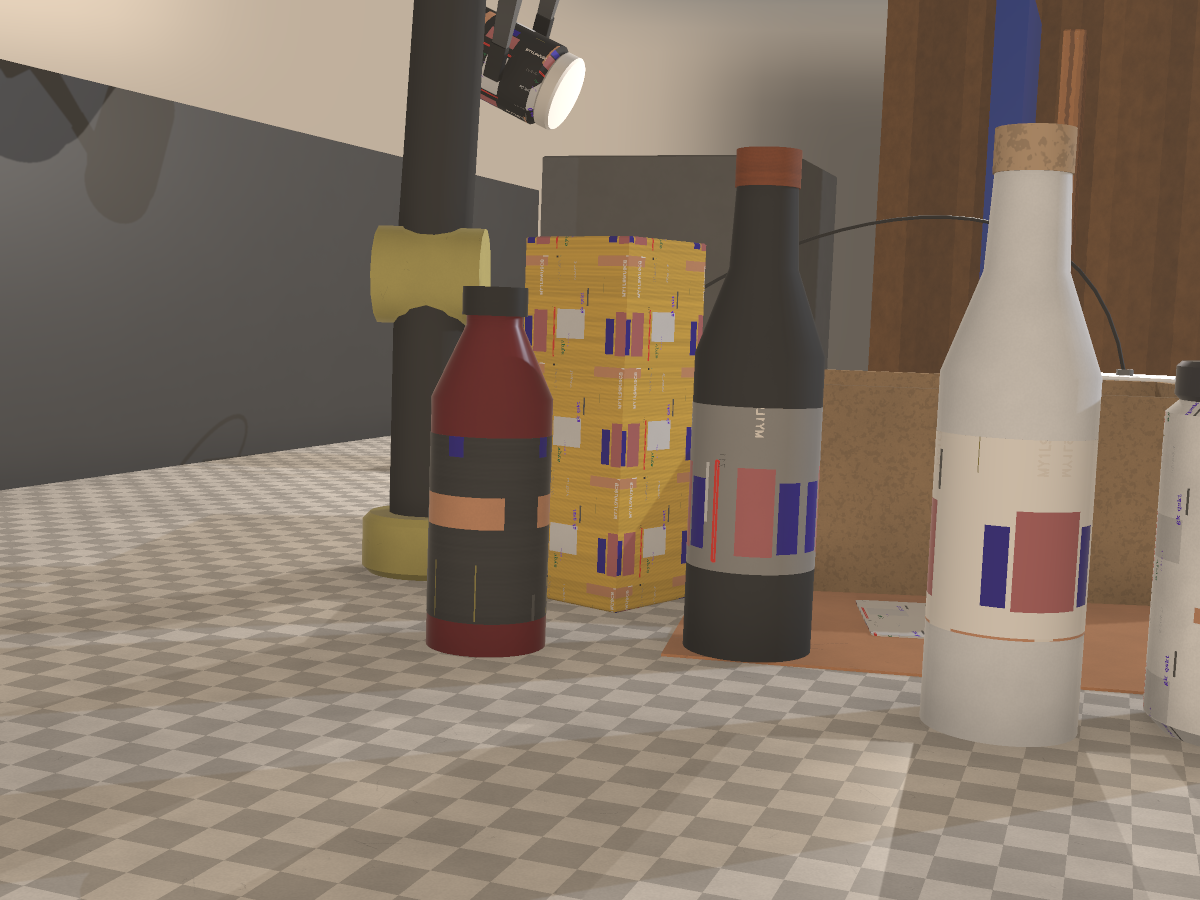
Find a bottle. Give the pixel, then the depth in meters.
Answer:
(1015,469), 0.512 meters

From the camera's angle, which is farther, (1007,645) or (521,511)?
(521,511)

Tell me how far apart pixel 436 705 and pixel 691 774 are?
12.0 cm

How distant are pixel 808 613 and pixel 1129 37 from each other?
5.000 metres

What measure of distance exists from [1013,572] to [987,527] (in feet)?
0.062

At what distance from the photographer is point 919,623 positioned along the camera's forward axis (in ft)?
2.364

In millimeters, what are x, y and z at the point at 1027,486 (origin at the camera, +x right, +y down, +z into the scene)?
(157, 13, 512)

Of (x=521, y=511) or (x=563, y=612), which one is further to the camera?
(x=563, y=612)

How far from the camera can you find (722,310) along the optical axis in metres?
0.631

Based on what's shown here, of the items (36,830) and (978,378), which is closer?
(36,830)

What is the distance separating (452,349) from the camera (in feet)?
2.626

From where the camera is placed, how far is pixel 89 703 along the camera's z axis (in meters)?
0.533

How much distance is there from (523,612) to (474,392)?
0.102 m

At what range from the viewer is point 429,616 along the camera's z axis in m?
0.640

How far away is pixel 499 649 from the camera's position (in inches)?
24.66

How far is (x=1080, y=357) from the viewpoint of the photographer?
0.514m

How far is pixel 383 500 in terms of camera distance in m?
1.120

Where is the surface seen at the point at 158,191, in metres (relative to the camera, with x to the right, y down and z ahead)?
(-0.396, -0.232, 1.252)
